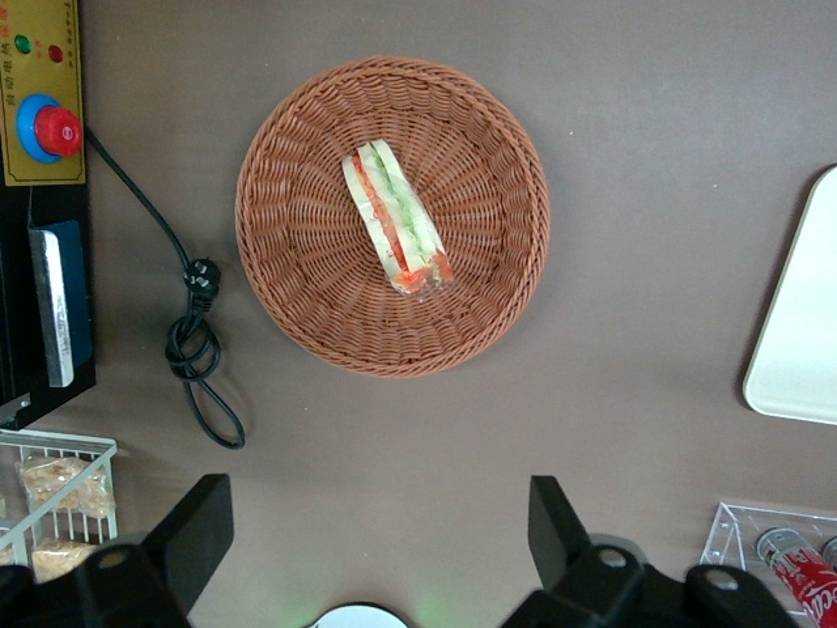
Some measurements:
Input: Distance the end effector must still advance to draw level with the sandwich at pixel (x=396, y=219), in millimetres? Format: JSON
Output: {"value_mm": 281}
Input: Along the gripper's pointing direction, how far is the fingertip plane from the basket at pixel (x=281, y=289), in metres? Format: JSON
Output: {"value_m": 0.358}
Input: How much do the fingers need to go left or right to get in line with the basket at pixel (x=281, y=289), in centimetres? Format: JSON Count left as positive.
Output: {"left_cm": 12.7}
